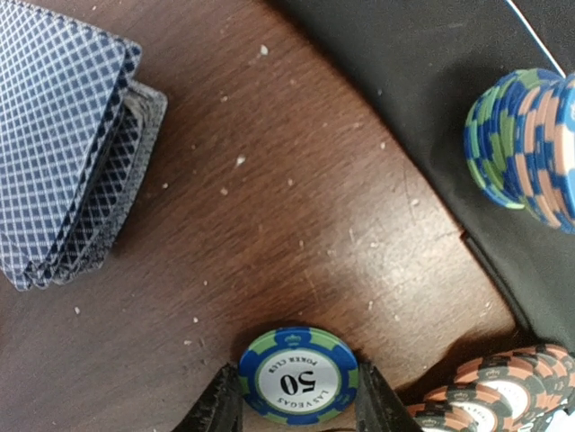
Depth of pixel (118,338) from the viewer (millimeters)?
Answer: 94 millimeters or so.
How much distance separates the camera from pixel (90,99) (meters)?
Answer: The depth is 0.055 meters.
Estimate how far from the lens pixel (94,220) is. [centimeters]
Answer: Roughly 7.5 centimeters.
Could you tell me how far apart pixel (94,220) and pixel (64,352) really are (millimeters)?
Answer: 74 millimeters
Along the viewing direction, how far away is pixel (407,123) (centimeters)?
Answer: Close to 7.8 centimeters.
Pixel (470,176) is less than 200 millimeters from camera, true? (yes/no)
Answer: yes
